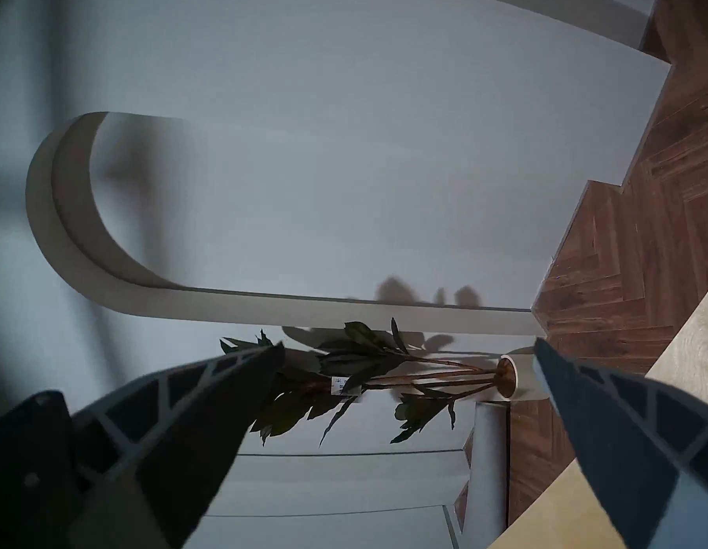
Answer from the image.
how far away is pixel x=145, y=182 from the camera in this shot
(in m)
~1.437 metres.
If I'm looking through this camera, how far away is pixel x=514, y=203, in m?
~1.558 metres.
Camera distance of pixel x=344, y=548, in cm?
~240.2 centimetres.
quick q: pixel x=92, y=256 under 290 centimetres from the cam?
Yes.
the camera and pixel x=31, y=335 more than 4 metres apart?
No.
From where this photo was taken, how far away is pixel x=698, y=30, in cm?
~90.9 centimetres.
